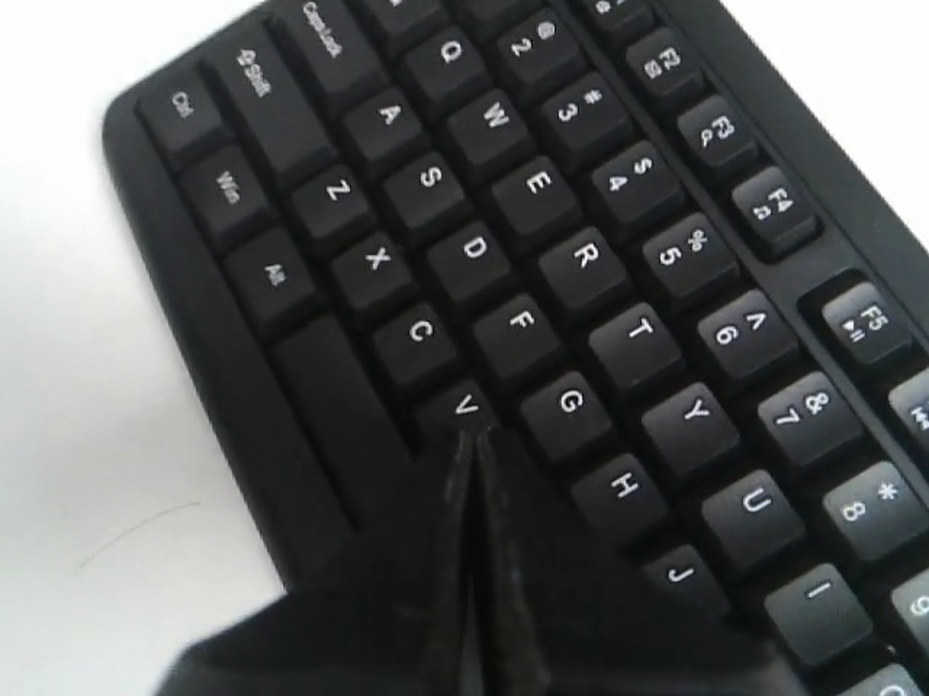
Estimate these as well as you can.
Query: how far sideways is the keyboard seen at (566, 224) from the tool tip
[centimetres] Number only. Positive means right.
Result: +2.0
Query: What's the remaining forward stroke to the keyboard seen at (566, 224), in centimetres? Number only.
Result: 4.4
Query: For alignment with the keyboard seen at (566, 224), how much vertical motion in the tool frame does the gripper need, in centimetres? Number only. Count down as positive.
Result: -4.1
